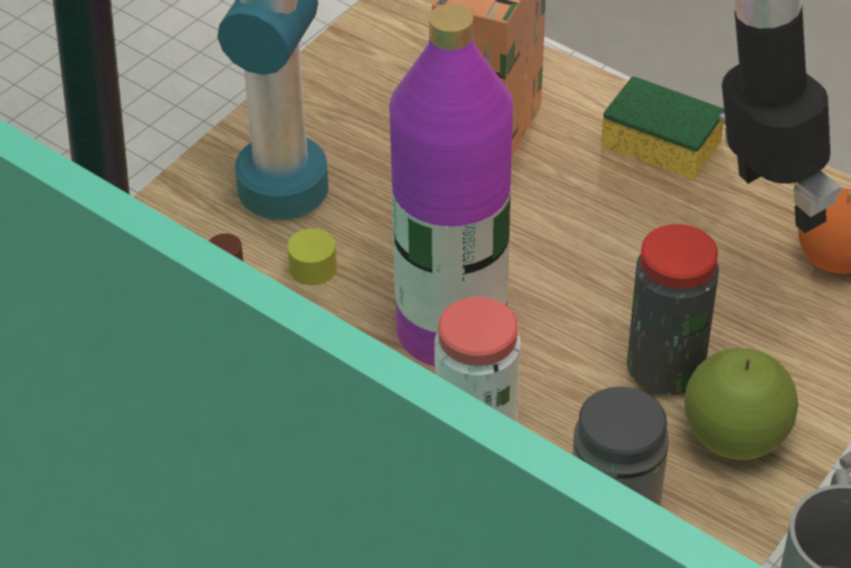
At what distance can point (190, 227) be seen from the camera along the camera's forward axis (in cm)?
162.6

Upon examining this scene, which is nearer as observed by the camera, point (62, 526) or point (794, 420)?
point (62, 526)

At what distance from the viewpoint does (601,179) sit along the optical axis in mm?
1661

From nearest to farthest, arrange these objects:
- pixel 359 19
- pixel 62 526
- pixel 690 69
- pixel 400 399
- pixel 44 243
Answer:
pixel 400 399 → pixel 44 243 → pixel 62 526 → pixel 359 19 → pixel 690 69

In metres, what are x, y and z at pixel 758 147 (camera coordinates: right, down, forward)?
(0.239, -0.098, 1.396)

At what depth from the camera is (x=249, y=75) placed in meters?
1.545

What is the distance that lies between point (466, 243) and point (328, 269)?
19.0cm

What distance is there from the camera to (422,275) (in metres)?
1.448

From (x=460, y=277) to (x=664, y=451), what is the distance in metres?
0.207

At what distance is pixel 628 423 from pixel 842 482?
15.1 cm

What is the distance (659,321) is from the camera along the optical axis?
1.431m

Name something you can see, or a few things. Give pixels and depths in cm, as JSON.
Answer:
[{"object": "jar", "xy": [480, 352], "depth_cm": 137.9}, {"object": "mug", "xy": [821, 527], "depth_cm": 134.4}]

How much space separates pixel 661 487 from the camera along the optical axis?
138.1 cm

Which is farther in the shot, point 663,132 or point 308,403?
point 663,132

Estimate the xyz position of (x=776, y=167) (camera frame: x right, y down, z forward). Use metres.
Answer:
(0.252, -0.084, 1.397)

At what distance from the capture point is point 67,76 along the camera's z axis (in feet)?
4.509

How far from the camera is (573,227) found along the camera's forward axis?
1622 millimetres

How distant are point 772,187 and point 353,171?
358 millimetres
